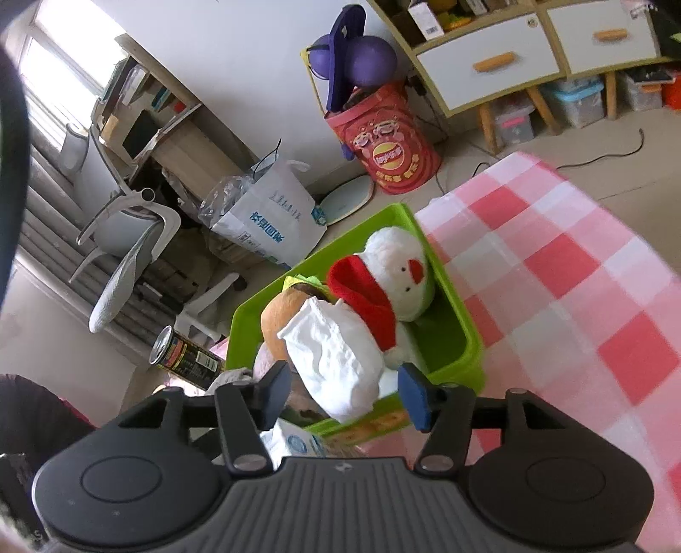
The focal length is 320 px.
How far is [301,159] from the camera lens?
4.023 ft

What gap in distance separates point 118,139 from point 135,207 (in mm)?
832

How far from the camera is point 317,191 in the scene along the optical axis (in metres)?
1.303

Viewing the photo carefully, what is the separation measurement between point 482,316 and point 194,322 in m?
1.188

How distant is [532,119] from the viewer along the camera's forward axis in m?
0.749

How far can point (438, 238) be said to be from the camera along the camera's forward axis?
0.340m

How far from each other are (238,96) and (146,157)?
1.403ft

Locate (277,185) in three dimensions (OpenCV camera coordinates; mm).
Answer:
(-223, -374, 1023)

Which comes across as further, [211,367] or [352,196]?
[352,196]

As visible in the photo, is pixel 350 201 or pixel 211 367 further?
pixel 350 201

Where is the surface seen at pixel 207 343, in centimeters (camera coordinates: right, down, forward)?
(-58.1, 20.6, 126.8)

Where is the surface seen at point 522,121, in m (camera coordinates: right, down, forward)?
(0.526, -0.511, 0.720)

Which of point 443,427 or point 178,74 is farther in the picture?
point 178,74

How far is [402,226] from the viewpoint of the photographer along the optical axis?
0.315 metres

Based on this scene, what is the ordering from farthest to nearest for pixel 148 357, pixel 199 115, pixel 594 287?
pixel 148 357, pixel 199 115, pixel 594 287

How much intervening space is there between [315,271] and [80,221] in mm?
1612

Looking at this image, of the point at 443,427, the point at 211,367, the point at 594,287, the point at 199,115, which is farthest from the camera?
the point at 199,115

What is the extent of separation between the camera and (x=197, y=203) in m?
1.125

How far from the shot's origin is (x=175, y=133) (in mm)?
1037

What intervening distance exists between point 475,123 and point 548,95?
0.296 meters

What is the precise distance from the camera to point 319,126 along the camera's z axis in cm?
109.4

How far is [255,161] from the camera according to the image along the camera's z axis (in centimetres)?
129.6

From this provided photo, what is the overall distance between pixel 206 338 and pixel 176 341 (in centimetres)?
106.7
